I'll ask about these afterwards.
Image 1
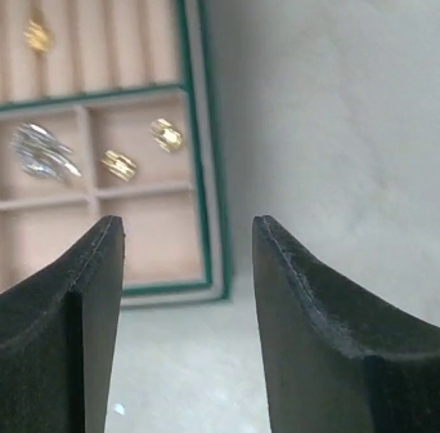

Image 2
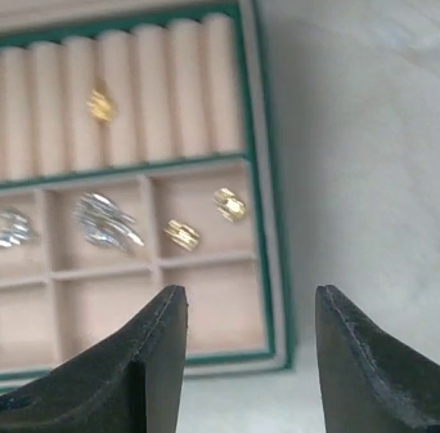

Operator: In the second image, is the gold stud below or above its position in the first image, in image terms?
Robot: Below
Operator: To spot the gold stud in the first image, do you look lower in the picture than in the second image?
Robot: No
